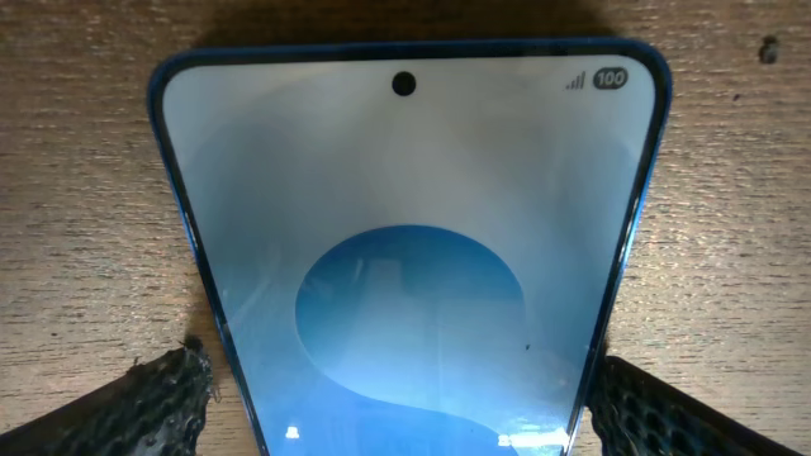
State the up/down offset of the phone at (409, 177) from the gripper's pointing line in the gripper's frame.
up by 5.1 centimeters
